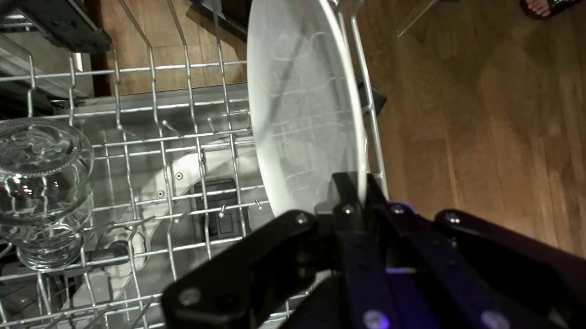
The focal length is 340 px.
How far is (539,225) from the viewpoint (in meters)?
1.139

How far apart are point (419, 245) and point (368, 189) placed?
51mm

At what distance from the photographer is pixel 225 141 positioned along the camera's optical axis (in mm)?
444

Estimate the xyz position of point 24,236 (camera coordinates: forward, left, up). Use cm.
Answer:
(29.0, 23.3, -6.1)

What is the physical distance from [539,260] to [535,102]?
4.308 feet

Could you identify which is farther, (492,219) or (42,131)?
(492,219)

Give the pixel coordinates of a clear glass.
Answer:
[43, 192]

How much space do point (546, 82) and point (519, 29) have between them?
0.671 feet

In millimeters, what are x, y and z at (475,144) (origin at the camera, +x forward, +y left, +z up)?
(1118, -601, 68)

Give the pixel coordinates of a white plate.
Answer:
(302, 114)

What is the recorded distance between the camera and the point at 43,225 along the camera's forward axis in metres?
0.285

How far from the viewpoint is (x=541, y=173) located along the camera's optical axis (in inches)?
45.04

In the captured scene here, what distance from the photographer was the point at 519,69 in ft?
3.752

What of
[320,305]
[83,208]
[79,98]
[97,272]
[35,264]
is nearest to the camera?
[320,305]

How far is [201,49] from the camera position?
1.017 meters

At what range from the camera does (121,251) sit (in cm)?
39.2

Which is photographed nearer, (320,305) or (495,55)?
(320,305)

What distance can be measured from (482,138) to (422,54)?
0.346 meters

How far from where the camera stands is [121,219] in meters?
0.418
